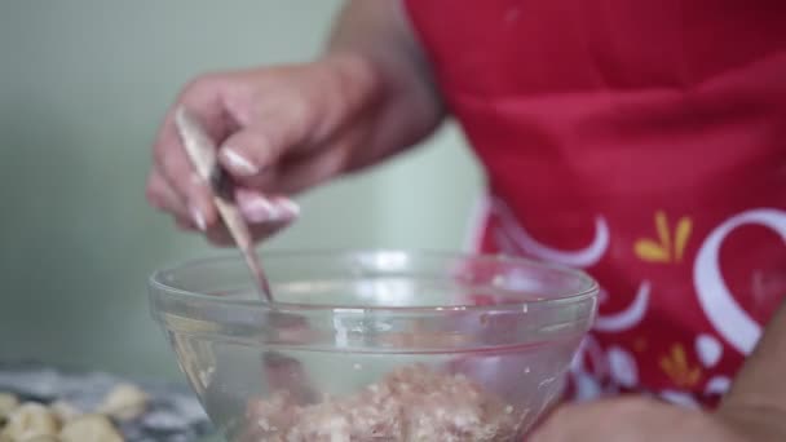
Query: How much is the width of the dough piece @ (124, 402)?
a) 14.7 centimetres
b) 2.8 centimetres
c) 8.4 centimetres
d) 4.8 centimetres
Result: b
